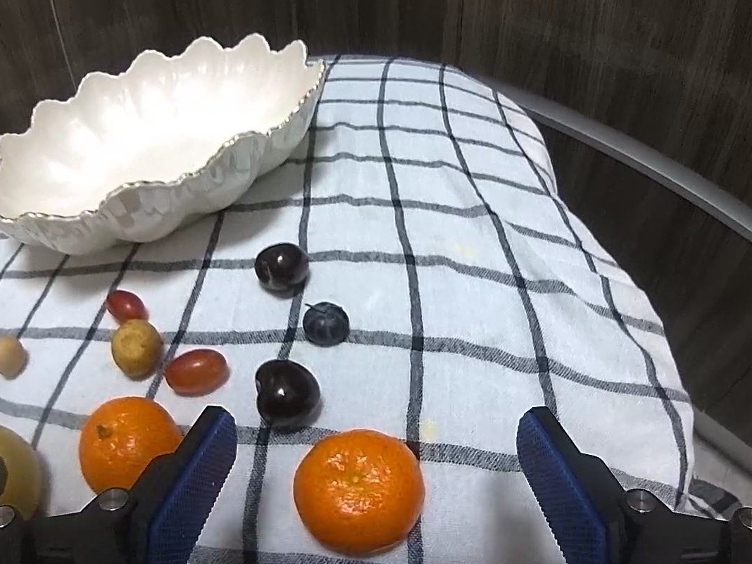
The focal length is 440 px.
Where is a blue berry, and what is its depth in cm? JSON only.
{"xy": [326, 324], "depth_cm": 19.6}
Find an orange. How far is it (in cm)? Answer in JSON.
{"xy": [358, 492], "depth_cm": 12.3}
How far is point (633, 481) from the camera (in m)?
0.135
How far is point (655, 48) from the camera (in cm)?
35.1
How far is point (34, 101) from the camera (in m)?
0.449
